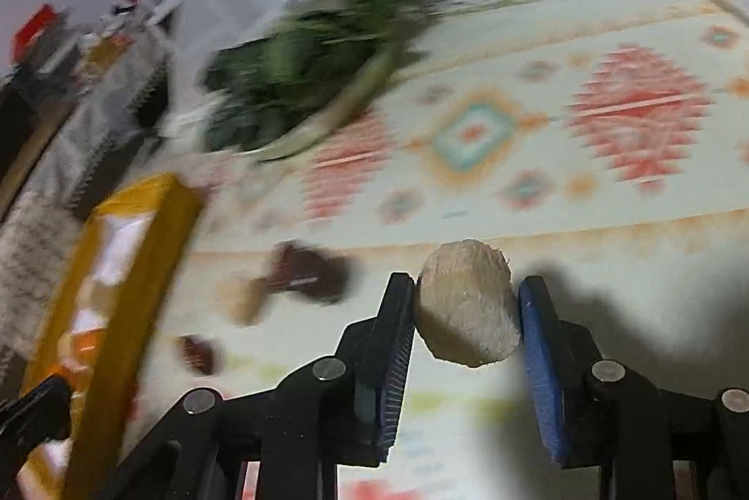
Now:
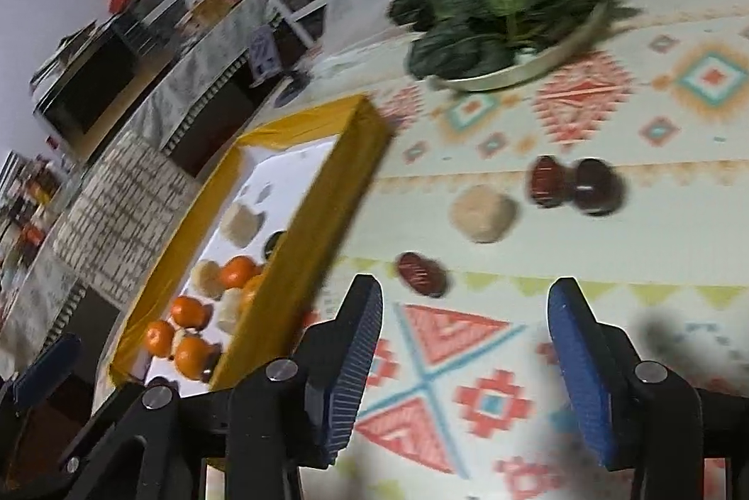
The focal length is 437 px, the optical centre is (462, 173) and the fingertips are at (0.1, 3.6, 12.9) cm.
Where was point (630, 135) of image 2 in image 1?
[372, 211]
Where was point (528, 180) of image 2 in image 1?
[269, 268]
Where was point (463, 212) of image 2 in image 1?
[221, 298]
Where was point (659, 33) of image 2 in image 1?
[434, 81]
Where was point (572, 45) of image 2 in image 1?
[346, 105]
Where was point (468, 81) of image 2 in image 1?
[251, 153]
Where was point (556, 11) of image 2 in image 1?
[323, 73]
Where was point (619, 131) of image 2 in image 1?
[364, 206]
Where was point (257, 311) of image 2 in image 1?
[94, 386]
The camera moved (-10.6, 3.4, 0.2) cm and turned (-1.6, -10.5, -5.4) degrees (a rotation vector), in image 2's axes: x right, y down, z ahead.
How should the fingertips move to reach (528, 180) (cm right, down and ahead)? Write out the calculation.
Same point in image 1: (269, 268)
Lens distortion: too large to triangulate
Depth ≈ 23.9 cm
Right of the camera = (x − centre x) × depth ÷ focal length = (528 − 462) × 23.9 ÷ 437 = 3.6 cm
Down from the camera = (y − centre y) × depth ÷ focal length = (180 − 173) × 23.9 ÷ 437 = 0.4 cm
Offset = (right, down, depth) − fingertips = (3.6, 0.4, 23.9) − (0.1, 3.6, 12.9) = (3.5, -3.2, 11.0) cm
Between the fingers? no
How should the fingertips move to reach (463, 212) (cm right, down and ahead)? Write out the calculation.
Same point in image 1: (221, 298)
Lens distortion: too large to triangulate
Depth ≈ 24.1 cm
Right of the camera = (x − centre x) × depth ÷ focal length = (463 − 462) × 24.1 ÷ 437 = 0.1 cm
Down from the camera = (y − centre y) × depth ÷ focal length = (212 − 173) × 24.1 ÷ 437 = 2.2 cm
Offset = (right, down, depth) − fingertips = (0.1, 2.2, 24.1) − (0.1, 3.6, 12.9) = (0.0, -1.4, 11.2) cm
Between the fingers? no
